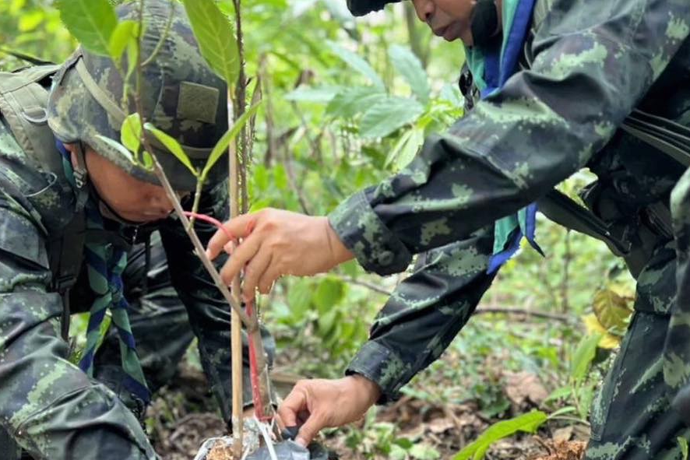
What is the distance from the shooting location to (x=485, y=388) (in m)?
3.79

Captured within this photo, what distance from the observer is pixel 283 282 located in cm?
491

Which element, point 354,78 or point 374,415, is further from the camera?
point 354,78

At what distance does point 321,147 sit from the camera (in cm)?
483

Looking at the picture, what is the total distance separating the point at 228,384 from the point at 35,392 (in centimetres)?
112

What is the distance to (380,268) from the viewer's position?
200cm

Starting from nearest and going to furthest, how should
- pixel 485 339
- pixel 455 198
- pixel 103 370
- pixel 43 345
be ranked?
pixel 455 198 < pixel 43 345 < pixel 103 370 < pixel 485 339

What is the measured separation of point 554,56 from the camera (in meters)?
1.94

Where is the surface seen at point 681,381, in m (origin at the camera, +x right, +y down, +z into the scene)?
(0.64, 0.29, 1.92)

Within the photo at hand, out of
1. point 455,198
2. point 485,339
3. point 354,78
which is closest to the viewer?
point 455,198

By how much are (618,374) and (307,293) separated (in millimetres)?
1541

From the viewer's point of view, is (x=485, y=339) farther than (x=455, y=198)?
Yes

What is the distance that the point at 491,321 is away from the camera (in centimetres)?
478

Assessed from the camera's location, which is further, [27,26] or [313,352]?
[27,26]

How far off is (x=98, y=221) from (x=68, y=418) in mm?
802

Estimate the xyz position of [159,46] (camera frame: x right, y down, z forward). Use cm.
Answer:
(-34, -34, 181)

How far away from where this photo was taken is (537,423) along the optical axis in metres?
2.71

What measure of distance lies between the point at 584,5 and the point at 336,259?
28.2 inches

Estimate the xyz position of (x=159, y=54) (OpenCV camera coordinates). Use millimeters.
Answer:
(-450, -427, 2370)

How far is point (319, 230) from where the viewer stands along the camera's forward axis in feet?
6.50

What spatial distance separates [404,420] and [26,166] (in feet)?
6.15

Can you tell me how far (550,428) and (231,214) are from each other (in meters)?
1.70

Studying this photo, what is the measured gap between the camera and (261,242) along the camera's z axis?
2.00 meters
